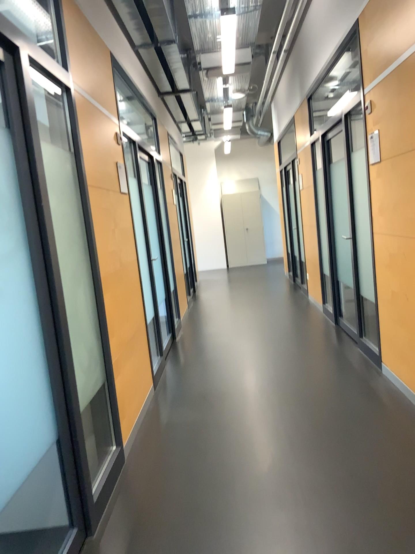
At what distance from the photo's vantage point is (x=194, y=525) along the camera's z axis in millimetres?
2023

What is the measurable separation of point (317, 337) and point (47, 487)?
10.7 feet

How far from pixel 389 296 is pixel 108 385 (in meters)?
2.04

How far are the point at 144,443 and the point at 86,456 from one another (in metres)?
0.80

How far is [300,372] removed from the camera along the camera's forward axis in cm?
380

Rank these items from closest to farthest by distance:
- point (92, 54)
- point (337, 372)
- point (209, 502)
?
point (209, 502)
point (92, 54)
point (337, 372)

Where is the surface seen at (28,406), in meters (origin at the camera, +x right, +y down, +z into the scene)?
(-0.65, 0.47, 1.66)

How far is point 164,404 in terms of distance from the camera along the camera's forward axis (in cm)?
344

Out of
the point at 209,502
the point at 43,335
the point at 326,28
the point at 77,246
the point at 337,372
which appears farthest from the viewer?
the point at 326,28

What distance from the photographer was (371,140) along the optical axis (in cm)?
308

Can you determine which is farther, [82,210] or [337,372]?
[337,372]

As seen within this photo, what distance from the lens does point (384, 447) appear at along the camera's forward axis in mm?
2504

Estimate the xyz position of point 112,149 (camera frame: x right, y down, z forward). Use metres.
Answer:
(-0.66, -0.87, 3.19)

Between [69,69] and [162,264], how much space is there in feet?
7.82

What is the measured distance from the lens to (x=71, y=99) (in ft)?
8.00

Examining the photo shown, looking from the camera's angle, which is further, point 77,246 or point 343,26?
point 343,26

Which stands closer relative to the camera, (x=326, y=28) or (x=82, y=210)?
(x=82, y=210)

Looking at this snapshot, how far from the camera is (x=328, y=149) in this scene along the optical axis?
458cm

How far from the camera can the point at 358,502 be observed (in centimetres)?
207

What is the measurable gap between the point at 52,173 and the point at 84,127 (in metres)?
0.45

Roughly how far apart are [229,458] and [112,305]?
1.11 metres

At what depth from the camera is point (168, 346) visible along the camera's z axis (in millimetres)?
4652

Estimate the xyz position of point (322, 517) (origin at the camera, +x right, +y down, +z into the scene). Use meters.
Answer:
(0.49, 1.04, 2.00)
